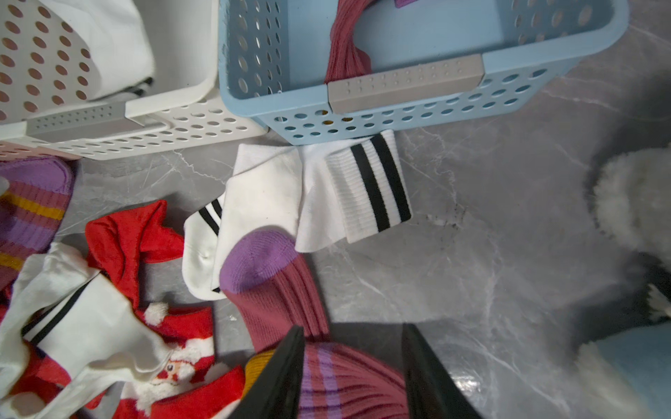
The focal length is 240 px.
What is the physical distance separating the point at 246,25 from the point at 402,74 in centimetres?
12.1

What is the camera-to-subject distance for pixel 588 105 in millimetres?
184

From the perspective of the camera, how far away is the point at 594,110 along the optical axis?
183 millimetres

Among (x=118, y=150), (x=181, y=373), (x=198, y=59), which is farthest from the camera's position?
(x=198, y=59)

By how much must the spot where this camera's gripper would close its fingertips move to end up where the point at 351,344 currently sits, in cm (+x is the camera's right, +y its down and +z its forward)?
(0.4, 5.5, 9.3)

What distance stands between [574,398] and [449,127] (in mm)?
200

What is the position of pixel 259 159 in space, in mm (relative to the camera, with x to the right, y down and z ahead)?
(-76, -37, 207)

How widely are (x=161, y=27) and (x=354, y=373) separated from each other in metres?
0.37

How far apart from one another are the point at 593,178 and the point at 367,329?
203mm

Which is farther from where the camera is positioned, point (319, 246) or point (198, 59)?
point (198, 59)

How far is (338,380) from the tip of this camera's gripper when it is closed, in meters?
0.10

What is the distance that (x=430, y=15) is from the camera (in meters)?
0.21

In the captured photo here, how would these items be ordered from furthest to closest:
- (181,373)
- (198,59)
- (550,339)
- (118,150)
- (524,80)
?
(198,59)
(118,150)
(181,373)
(550,339)
(524,80)

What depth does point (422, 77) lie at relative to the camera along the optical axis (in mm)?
120

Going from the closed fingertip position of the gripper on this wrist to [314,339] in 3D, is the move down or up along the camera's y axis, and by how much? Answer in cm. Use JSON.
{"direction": "down", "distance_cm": 4.9}

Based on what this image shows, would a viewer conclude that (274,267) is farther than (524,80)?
Yes

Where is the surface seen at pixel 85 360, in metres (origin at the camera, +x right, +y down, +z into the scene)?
(-0.233, 0.131, 0.210)

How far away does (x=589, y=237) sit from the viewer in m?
0.17

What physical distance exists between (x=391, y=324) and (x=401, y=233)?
0.07m

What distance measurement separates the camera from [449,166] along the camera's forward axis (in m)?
0.20

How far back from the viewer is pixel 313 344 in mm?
178

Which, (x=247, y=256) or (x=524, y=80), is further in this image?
(x=247, y=256)

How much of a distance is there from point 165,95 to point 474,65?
17.8 cm

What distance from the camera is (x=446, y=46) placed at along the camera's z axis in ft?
0.68

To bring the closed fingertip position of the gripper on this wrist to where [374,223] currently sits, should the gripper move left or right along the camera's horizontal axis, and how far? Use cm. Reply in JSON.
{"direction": "right", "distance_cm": 2.1}

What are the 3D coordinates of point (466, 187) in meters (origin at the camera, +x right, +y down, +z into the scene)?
(0.097, -0.012, 0.190)

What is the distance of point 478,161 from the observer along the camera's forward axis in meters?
0.19
